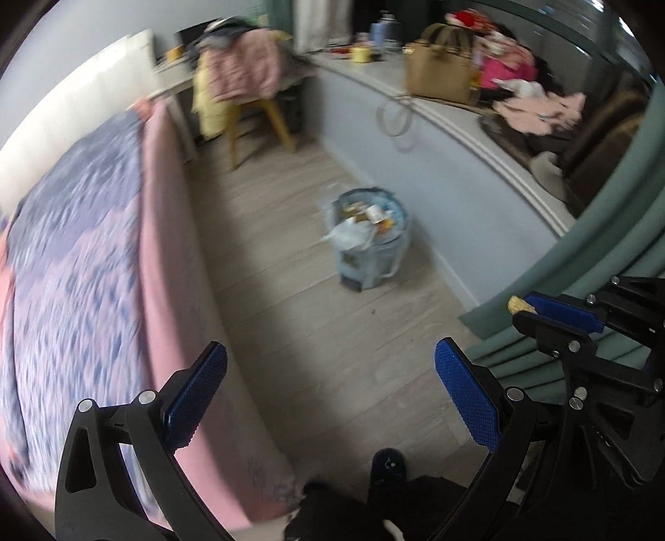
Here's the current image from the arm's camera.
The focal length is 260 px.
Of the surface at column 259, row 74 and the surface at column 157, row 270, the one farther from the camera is the surface at column 259, row 74.
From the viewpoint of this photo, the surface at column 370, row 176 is 114.5 centimeters away.
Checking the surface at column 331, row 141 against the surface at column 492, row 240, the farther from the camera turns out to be the surface at column 331, row 141.
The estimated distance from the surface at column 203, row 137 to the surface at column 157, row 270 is 161.1 centimeters.
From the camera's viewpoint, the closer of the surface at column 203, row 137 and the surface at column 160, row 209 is the surface at column 160, row 209.
